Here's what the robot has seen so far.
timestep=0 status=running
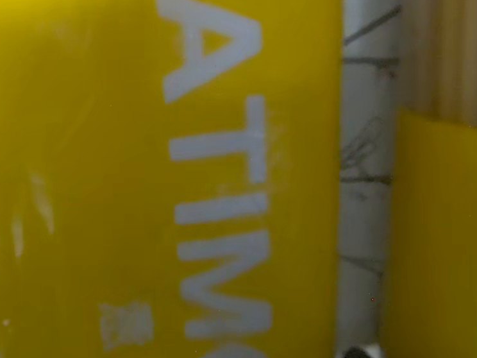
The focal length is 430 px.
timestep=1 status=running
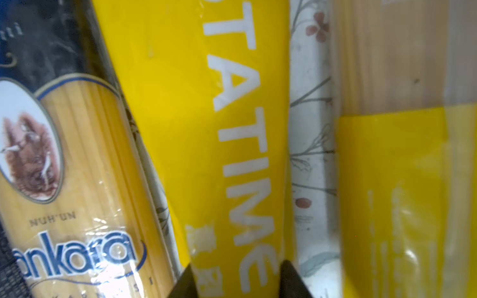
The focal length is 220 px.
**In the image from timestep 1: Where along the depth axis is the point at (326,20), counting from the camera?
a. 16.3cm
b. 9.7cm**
b

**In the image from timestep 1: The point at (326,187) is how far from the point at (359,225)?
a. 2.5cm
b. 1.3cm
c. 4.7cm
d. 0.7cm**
a

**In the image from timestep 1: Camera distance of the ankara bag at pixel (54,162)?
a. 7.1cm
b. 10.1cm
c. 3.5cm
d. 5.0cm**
b

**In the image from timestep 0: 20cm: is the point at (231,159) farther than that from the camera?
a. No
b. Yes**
a

